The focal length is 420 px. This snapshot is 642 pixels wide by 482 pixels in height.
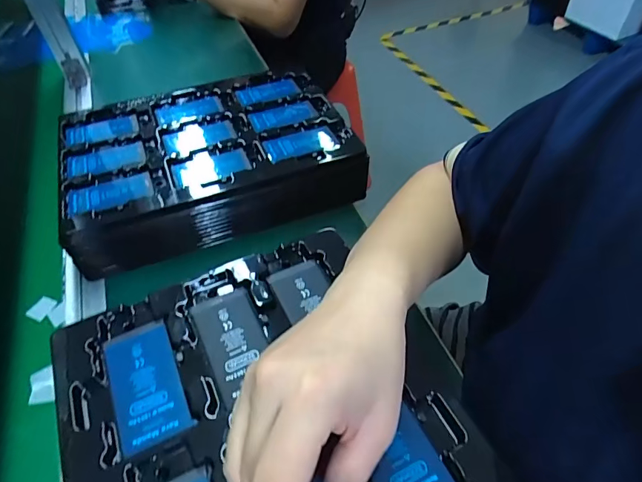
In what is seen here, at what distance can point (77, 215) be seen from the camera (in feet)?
1.415

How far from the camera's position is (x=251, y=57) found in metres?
0.863

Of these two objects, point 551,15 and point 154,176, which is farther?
point 551,15

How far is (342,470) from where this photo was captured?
0.659 ft

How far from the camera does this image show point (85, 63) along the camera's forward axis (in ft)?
2.444

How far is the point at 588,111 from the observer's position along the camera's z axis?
0.223 metres

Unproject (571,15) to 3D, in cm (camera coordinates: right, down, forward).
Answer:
(119.7, -108.0, 202.7)

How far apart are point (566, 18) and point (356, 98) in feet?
5.045

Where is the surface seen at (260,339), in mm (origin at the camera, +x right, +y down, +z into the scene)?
(-43, 69, 299)

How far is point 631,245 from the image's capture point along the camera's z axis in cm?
19.3

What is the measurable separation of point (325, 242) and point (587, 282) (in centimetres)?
19.1

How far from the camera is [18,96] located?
2.428 feet

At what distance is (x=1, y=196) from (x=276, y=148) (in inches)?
17.19

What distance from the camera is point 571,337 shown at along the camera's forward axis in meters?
0.224

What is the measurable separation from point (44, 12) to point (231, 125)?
409 mm

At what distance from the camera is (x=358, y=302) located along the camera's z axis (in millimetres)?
229

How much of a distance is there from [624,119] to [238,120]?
42.4cm

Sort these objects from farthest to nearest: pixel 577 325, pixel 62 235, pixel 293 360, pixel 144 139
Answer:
pixel 144 139 → pixel 62 235 → pixel 577 325 → pixel 293 360

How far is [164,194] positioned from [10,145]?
1.449 feet

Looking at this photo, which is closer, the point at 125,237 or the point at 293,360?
the point at 293,360

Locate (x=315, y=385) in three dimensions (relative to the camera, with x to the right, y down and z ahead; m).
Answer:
(-0.002, 0.061, 0.179)

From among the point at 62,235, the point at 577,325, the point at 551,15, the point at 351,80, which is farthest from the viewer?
the point at 551,15

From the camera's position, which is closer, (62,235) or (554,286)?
(554,286)
